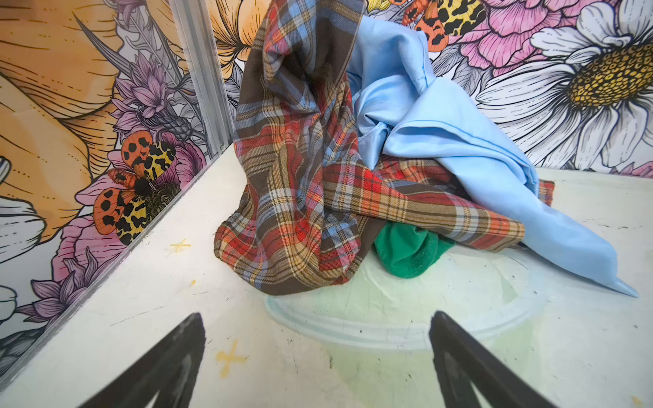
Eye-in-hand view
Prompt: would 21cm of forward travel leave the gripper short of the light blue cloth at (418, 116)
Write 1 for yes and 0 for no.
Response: 0

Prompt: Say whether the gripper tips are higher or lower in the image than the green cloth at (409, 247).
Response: Lower

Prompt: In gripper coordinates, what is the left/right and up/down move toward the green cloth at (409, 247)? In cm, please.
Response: Right 8.5cm / down 4.6cm

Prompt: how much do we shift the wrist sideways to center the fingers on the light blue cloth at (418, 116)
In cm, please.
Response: Right 9.3cm

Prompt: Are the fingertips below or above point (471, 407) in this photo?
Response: Above

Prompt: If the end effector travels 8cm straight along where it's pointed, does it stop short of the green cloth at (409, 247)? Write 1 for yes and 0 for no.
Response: 1

